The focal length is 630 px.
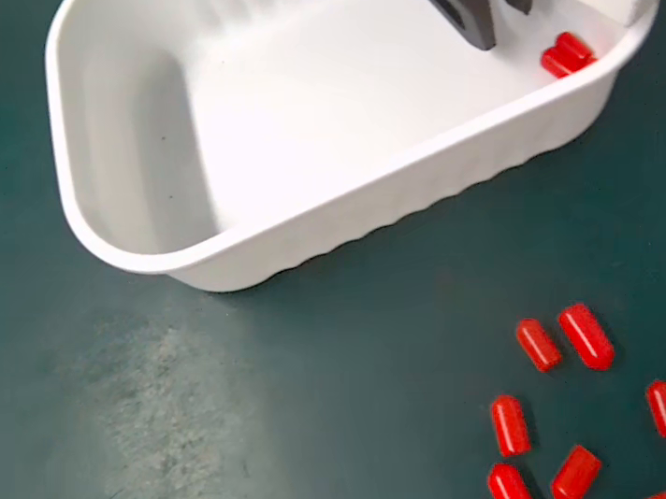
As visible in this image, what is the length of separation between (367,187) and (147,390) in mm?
139

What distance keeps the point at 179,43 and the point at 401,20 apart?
0.408ft

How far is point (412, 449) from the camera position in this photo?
0.258 meters

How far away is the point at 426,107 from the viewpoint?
12.29 inches

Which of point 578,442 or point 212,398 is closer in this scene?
point 578,442

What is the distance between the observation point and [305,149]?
319mm

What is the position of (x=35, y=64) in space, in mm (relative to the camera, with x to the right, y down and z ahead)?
(-184, -108, 392)

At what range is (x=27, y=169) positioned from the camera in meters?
0.361

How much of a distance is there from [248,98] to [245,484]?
182 millimetres

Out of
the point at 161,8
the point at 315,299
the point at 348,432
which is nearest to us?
the point at 348,432

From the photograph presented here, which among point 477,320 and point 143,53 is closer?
point 477,320

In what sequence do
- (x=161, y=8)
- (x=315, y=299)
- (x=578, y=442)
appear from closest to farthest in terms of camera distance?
(x=578, y=442) < (x=315, y=299) < (x=161, y=8)

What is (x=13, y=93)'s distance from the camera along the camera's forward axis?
1.271 ft

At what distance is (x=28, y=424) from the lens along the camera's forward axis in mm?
303

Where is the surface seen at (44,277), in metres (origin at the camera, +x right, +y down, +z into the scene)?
(-0.147, 0.012, 0.332)

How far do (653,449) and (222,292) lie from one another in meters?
0.186

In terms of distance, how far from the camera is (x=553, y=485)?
0.784ft

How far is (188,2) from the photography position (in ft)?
1.100

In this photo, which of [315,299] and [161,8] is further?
[161,8]

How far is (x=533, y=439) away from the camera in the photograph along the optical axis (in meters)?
0.248

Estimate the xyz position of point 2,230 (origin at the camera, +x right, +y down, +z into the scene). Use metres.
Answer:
(-0.178, -0.011, 0.350)

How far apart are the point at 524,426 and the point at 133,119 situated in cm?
23.6

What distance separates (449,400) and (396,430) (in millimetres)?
25
